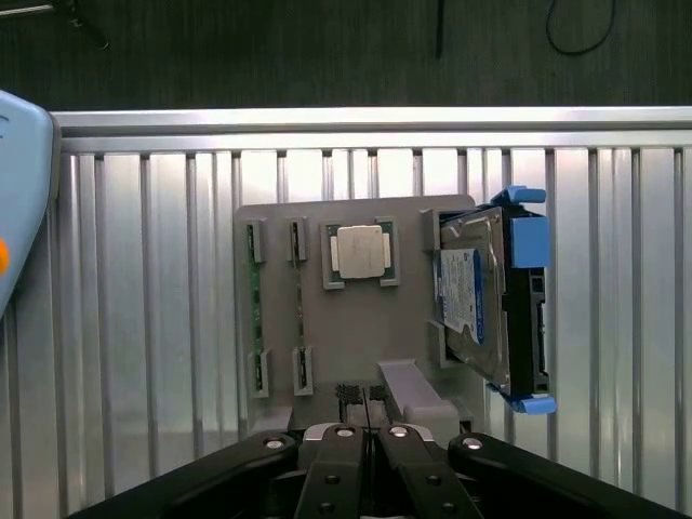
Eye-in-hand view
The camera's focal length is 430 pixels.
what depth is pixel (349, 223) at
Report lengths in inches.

It's about 14.5 inches away.

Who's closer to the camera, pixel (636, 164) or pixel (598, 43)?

It's pixel (636, 164).

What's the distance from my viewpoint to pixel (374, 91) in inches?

I'd say 48.0 inches.

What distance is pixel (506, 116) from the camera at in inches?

It's 14.9 inches away.

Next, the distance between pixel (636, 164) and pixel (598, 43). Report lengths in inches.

I'd say 45.2 inches.

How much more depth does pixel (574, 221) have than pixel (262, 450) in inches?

About 11.2 inches further away.

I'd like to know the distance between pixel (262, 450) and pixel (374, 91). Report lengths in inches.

~49.2 inches

